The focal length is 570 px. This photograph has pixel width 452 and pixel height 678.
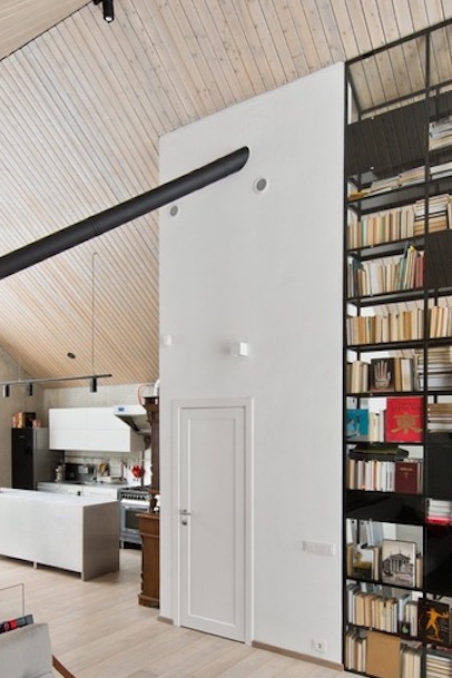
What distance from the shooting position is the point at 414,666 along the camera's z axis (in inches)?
146

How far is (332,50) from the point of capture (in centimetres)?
481

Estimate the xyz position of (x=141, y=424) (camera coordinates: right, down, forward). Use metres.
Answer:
(-1.44, 1.51, 9.57)

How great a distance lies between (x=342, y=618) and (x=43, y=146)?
600 cm

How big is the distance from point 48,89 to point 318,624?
19.2 feet

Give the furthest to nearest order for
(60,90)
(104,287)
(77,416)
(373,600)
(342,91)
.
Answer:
(77,416), (104,287), (60,90), (342,91), (373,600)

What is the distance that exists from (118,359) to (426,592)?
6906 millimetres

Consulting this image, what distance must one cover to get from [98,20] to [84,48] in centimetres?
35

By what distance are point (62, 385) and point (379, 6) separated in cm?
863

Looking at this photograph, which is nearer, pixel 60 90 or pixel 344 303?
pixel 344 303

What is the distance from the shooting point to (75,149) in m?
6.89

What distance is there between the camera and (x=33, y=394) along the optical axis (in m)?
11.3

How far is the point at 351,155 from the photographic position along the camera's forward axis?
15.3 feet

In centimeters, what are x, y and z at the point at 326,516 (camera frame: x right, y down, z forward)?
(78, 138, 424)

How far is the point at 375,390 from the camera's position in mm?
4264

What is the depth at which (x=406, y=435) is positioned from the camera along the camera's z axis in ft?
13.4

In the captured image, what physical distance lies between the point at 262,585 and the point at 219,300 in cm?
249

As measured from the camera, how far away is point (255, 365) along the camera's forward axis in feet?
15.9

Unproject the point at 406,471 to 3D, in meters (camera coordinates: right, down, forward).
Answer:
(1.29, 0.97, 4.00)

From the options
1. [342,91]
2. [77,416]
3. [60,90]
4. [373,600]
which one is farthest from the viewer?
[77,416]

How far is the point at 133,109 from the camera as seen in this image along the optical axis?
20.2 feet

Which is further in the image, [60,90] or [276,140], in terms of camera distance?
[60,90]
